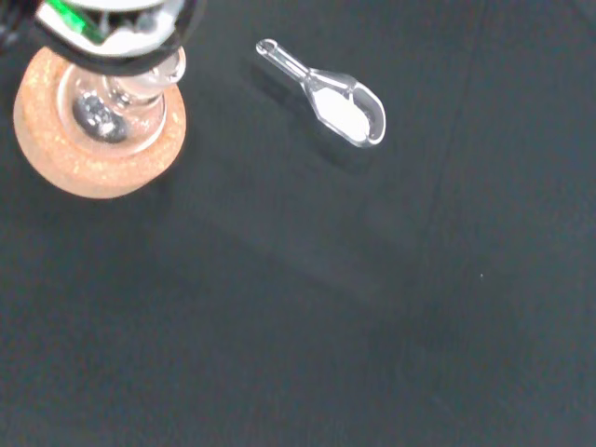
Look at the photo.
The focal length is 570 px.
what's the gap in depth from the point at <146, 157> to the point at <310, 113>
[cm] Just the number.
10.3
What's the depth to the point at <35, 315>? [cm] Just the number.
27.5
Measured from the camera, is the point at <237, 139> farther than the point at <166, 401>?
Yes
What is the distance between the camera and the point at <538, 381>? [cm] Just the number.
47.9
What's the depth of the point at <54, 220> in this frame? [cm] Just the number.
28.6
